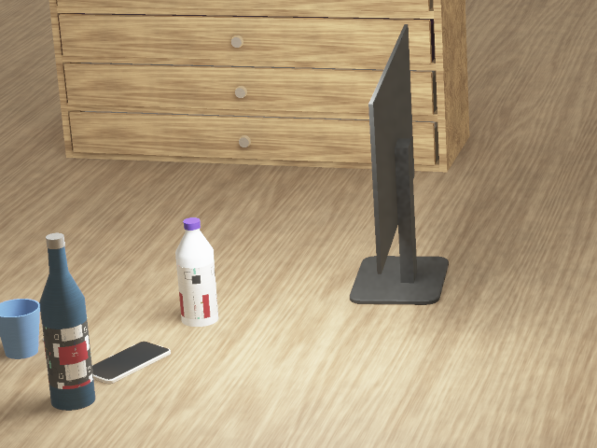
Could you estimate how far the phone at pixel (128, 361) is from the camera, in meters?
Answer:
3.46 m
Report the depth value at the bottle at pixel (196, 277). In meters, please.
Answer:
3.57 m
what depth is the monitor at pixel (395, 197) at
In meters, please.
Answer:
3.65 m
Tell me which of pixel (188, 350) and pixel (73, 12) sits nearer to the lens.
Answer:
pixel (188, 350)
Distance from the monitor at pixel (395, 197) to pixel (414, 239), in meters?
Answer:
0.11 m
Give the depth of pixel (413, 371) relative to the camera. In meters, please.
Answer:
3.37 m
